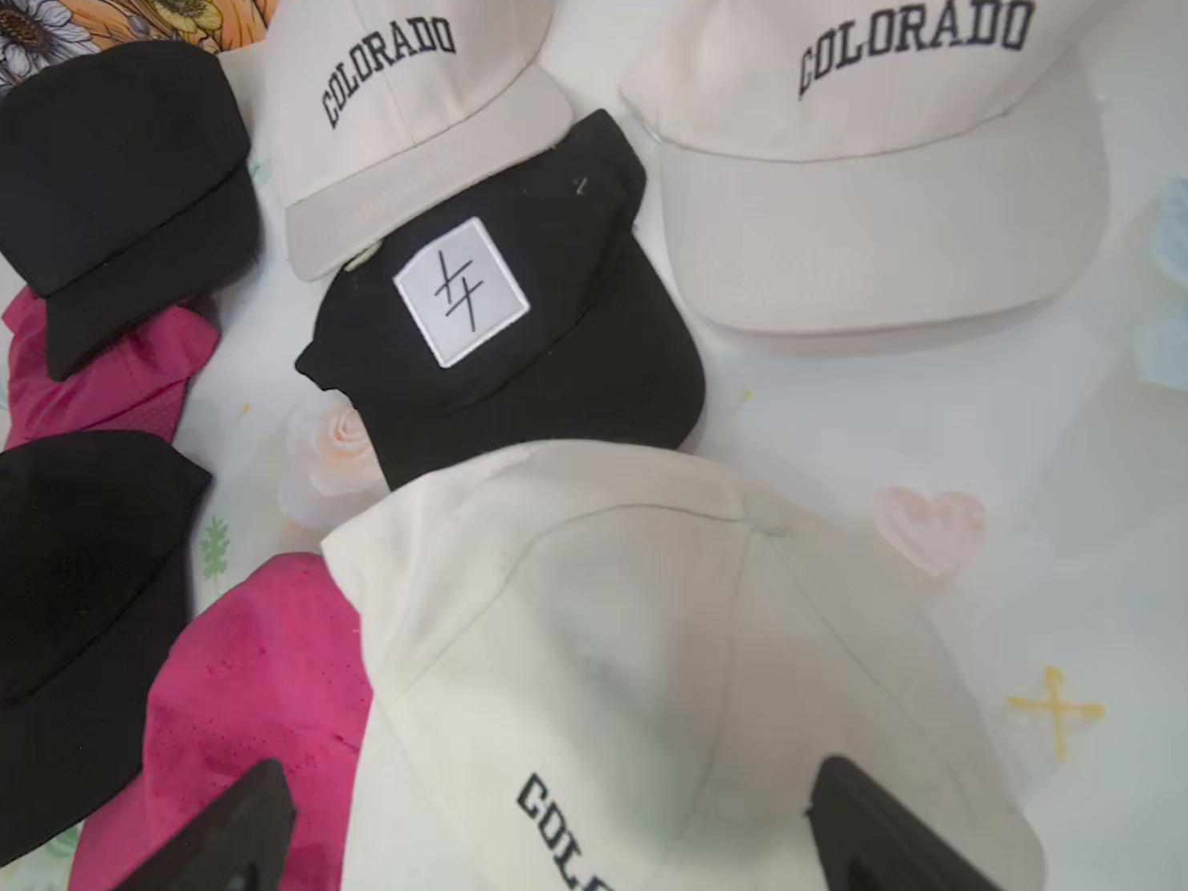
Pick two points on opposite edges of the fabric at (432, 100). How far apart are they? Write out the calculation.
True span ≈ 17.0 cm
Edge pixels: (269, 130), (551, 80)
Span in pixels = √((551 − 269)² + (130 − 80)²) = 286 px
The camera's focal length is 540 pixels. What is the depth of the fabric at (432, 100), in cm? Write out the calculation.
Depth = focal length × true span ÷ span in pixels = 540 × 17.0 ÷ 286 = 32.1 cm
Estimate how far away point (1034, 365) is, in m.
0.21
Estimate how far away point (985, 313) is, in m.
0.22
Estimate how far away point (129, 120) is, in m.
0.37
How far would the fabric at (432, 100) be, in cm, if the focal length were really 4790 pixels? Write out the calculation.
Depth = focal length × true span ÷ span in pixels = 4790 × 17.0 ÷ 286 = 284.7 cm
